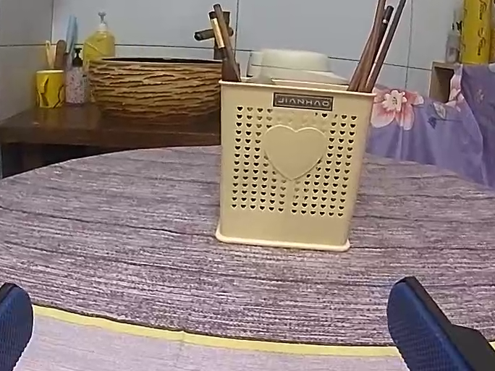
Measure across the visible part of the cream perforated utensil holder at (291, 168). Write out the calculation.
Real size: about 12.8 cm
Edges: (222, 160), (360, 170)
Size in the image = sqrt((360 - 222)^2 + (170 - 160)^2) = 138 px
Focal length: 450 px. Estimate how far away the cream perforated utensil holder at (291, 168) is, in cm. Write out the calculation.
Depth = focal length * real size / size in the image = 450 * 12.8 / 138 = 41.7 cm
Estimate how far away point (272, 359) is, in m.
0.258
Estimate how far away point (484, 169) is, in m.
0.993
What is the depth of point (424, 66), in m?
1.379
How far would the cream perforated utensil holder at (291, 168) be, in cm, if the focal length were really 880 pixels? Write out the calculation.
Depth = focal length * real size / size in the image = 880 * 12.8 / 138 = 81.6 cm
